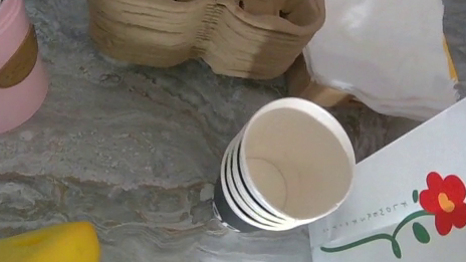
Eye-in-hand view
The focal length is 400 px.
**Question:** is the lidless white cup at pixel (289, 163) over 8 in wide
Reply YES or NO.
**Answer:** NO.

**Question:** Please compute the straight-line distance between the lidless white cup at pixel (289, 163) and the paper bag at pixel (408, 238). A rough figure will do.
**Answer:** 5 in.

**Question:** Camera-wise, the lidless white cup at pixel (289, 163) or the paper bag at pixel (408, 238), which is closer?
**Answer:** The paper bag.

